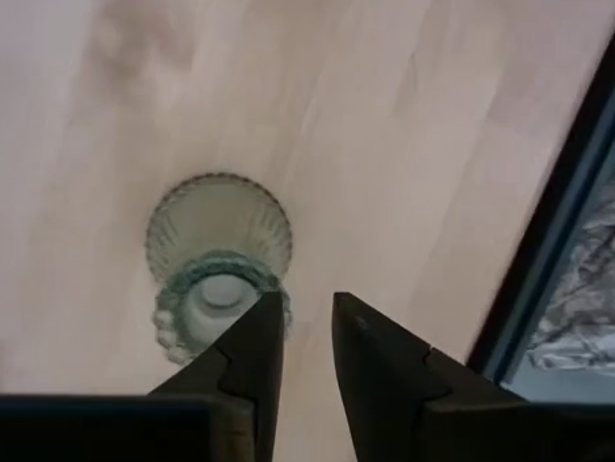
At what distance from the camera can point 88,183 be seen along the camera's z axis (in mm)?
187

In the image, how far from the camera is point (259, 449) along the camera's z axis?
61mm

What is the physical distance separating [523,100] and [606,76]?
45 millimetres

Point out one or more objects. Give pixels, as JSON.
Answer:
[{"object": "olive-green glass candle stick holder", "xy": [219, 265]}]

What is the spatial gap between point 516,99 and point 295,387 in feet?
0.614

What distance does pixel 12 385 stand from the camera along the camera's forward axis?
198mm

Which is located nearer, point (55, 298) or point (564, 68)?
point (55, 298)

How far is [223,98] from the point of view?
19.3 centimetres

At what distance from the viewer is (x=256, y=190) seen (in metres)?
0.204

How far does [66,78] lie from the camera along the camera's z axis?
0.577ft

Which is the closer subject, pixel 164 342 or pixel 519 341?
pixel 164 342

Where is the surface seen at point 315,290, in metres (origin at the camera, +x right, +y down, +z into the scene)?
(0.004, 0.030, 0.223)

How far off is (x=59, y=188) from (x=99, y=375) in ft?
0.313

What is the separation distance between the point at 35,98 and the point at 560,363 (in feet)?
2.654

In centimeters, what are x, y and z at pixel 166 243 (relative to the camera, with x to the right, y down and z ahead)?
(-6.5, 0.6, 19.3)

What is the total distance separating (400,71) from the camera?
20.9cm

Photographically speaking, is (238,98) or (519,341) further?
(519,341)

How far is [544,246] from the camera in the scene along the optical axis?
244mm
